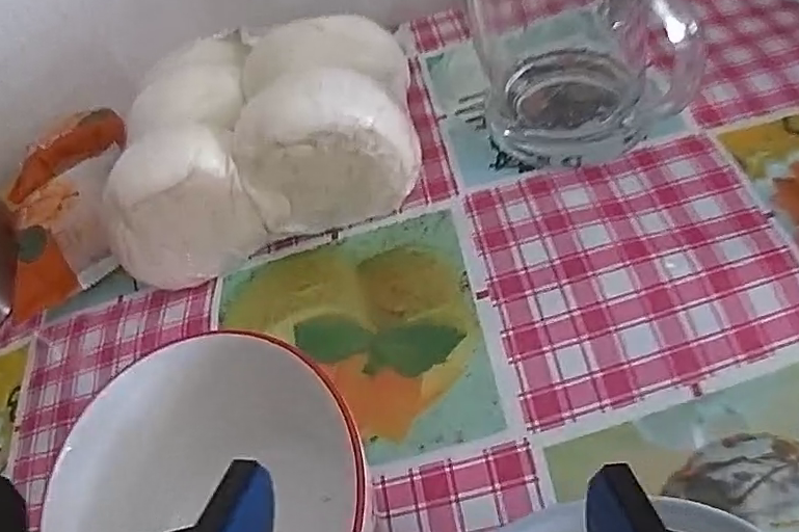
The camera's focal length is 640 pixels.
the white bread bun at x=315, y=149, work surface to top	7.0 cm
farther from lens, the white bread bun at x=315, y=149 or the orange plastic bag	The orange plastic bag
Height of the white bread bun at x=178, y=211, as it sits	7.2 cm
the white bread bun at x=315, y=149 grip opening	7.5 cm
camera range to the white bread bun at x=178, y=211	26.1 cm
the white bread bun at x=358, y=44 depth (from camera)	27.9 cm
